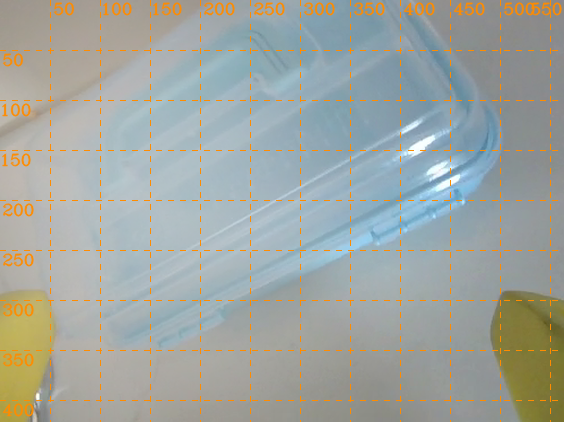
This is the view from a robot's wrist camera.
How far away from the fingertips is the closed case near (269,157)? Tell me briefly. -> roughly 0.150 m
